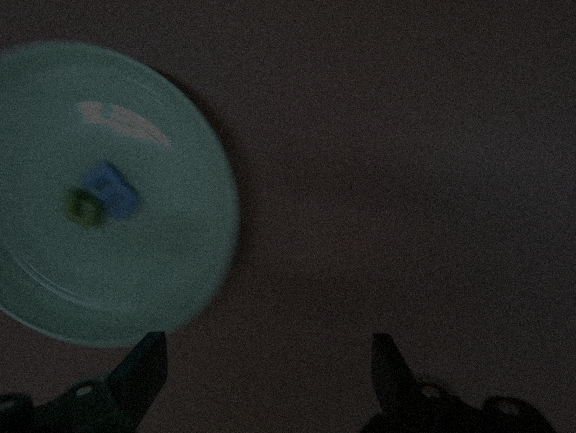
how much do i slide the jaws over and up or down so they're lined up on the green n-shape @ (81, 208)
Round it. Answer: Left 14 cm and up 6 cm.
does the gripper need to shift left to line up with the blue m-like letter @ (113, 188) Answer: Yes.
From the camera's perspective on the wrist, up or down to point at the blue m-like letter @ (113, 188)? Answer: Up.
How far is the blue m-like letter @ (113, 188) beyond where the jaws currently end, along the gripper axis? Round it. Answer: 8 cm.
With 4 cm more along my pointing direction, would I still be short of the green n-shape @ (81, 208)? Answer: Yes.
